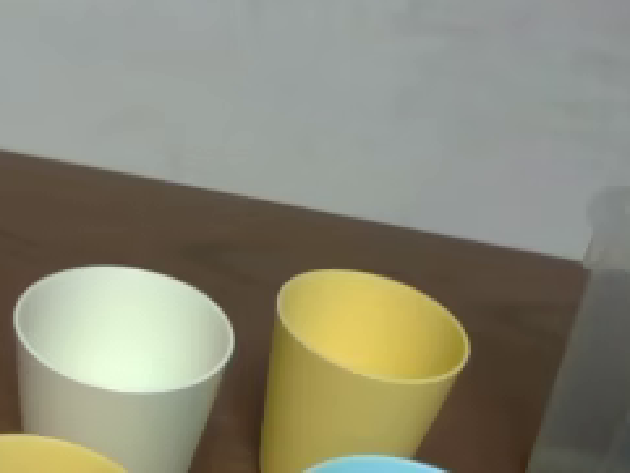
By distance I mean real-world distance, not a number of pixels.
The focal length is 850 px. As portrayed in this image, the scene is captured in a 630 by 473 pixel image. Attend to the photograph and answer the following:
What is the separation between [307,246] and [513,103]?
0.16m

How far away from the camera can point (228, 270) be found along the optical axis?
51.4cm

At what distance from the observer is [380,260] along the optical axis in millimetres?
568

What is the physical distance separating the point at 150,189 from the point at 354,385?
33.2 centimetres

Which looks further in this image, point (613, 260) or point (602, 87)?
point (602, 87)

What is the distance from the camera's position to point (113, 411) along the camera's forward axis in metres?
0.26

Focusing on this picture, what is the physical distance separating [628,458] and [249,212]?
1.074 ft

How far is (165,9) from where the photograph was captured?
54.6 cm

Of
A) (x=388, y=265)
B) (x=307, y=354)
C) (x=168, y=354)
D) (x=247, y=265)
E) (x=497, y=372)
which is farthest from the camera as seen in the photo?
(x=388, y=265)

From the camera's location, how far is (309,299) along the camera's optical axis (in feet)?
1.16

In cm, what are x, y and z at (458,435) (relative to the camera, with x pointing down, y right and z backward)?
(9.8, 6.9, -41.8)

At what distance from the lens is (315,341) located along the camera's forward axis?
358 mm

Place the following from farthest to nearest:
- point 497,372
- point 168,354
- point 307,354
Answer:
point 497,372, point 168,354, point 307,354

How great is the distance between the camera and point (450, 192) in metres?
0.60

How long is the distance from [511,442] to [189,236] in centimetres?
23.6

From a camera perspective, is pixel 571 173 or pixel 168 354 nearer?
pixel 168 354

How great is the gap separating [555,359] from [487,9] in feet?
0.71

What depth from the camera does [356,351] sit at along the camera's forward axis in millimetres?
363

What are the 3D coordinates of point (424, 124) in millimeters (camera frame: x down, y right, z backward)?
(-72, 70, -580)

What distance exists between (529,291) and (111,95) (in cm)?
30.6

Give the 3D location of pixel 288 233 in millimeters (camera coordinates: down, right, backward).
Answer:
(-1, -19, -576)

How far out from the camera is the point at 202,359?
315 millimetres

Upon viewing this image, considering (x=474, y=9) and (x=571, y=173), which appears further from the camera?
(x=571, y=173)
